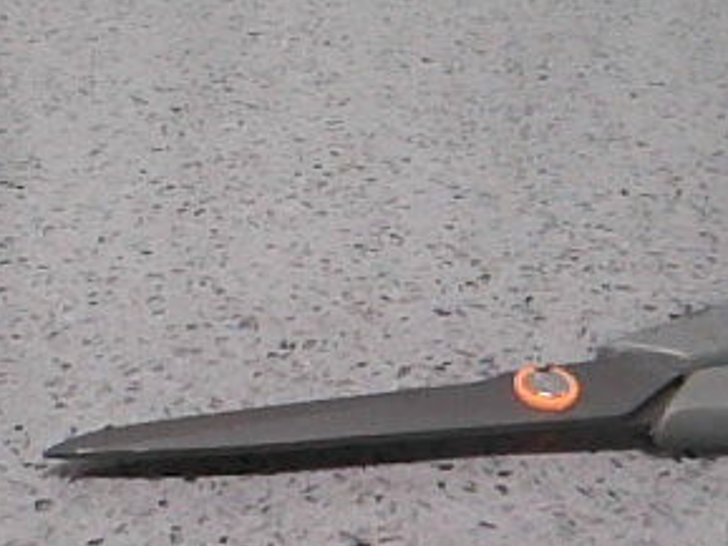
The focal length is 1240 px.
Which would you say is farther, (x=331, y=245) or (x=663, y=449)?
(x=331, y=245)

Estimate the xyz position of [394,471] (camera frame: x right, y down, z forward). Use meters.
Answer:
(0.005, 0.033, 0.203)

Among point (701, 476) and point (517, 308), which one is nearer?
point (701, 476)

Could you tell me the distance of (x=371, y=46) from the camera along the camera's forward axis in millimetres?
349

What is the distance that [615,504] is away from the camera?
0.652 ft

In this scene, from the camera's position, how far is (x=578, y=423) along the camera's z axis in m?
0.204

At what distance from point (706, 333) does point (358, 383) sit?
64 mm

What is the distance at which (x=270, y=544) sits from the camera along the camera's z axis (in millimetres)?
187

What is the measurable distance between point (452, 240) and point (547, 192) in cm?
3.2

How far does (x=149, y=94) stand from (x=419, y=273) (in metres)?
0.103

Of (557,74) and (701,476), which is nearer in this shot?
(701,476)

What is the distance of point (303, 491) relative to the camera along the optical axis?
19.8cm

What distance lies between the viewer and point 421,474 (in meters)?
0.202

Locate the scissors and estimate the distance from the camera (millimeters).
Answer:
(691,391), 211 millimeters

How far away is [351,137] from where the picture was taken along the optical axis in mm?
301

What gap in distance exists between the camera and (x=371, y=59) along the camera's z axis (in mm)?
342

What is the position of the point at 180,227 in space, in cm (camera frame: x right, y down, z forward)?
(-3.9, -1.0, 26.3)

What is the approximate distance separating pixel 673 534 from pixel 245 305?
91 millimetres
